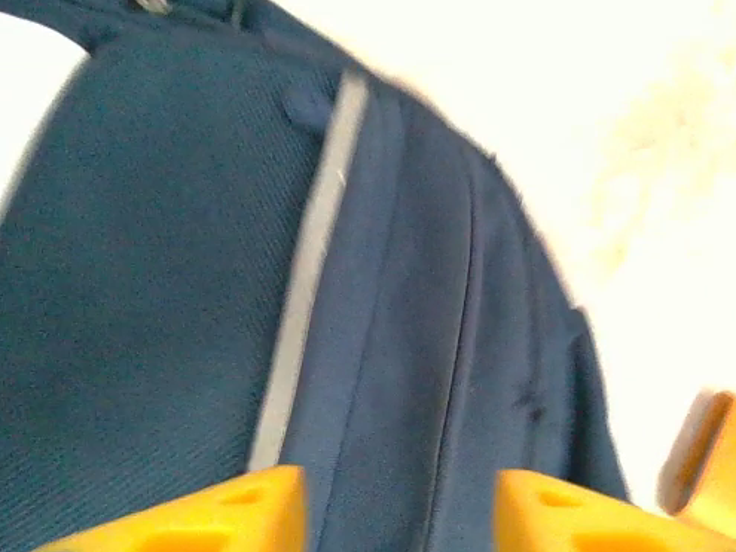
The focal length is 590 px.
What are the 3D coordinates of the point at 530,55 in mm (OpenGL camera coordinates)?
(99, 135, -354)

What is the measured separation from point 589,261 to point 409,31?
16.8 centimetres

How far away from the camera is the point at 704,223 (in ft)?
1.128

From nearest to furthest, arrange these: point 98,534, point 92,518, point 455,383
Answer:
point 98,534, point 92,518, point 455,383

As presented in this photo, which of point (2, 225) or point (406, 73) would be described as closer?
point (2, 225)

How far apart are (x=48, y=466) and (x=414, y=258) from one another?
139 millimetres

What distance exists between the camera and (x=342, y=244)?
21.5cm

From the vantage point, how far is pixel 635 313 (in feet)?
1.041

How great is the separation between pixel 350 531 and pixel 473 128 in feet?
0.745

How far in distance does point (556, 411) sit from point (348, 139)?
13.5cm

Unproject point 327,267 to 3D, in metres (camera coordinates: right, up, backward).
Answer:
(-0.014, 0.003, -0.211)

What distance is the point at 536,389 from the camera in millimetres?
228

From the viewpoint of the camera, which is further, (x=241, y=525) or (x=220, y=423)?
(x=220, y=423)

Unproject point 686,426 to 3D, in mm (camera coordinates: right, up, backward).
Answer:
(171, -81, -304)

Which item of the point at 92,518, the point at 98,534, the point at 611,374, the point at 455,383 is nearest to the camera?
the point at 98,534

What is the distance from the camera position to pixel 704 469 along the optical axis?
0.282 metres

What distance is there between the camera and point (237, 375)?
0.195 m

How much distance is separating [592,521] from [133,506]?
149 mm

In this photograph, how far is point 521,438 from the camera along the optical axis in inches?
8.70

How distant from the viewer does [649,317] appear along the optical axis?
1.045ft

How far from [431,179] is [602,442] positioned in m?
0.128

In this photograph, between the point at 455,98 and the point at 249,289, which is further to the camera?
the point at 455,98

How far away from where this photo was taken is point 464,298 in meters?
0.226
